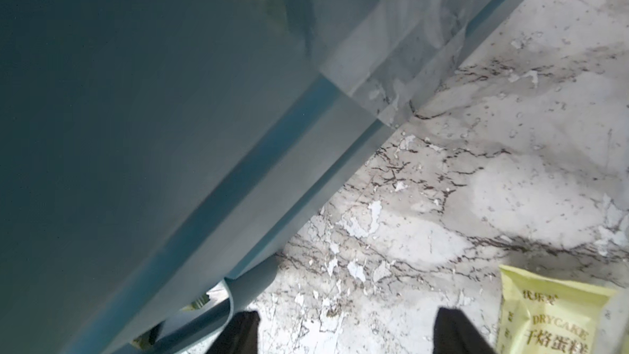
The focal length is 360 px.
how far ahead of the gripper tips is the pale yellow cookie packet at (549, 318) along its axis

Roughly 5.9 centimeters.

Estimate the left/right move needed to align the gripper with the pale yellow cookie packet at (549, 318).

It comes to 10.5 centimeters to the right.

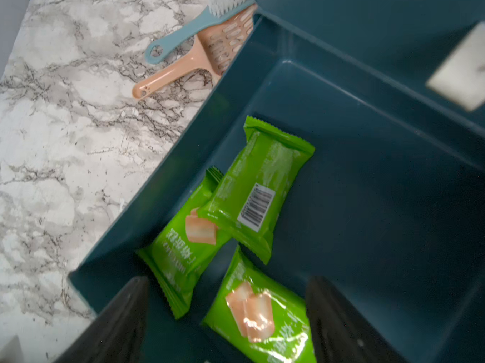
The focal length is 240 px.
how far ahead of the gripper tips is the blue handle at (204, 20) along its axis

Roughly 27.0 centimeters.

Estimate the left/right move needed to align the gripper with the blue handle.

It comes to 2.4 centimeters to the left.

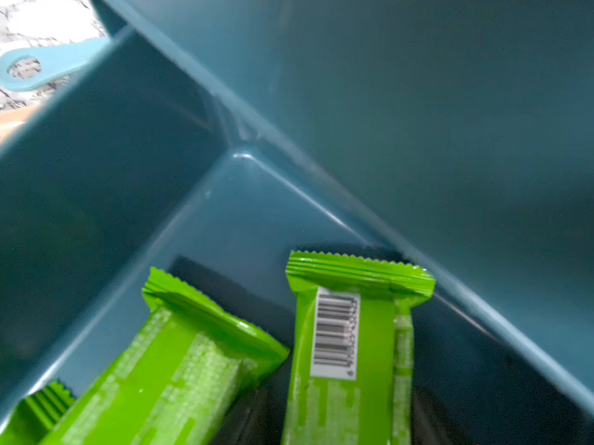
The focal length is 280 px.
how far ahead of the gripper tips is the blue handle along its axis

Roughly 15.1 centimeters.

Estimate the left/right move needed to align the gripper with the blue handle.

It comes to 17.7 centimeters to the left.

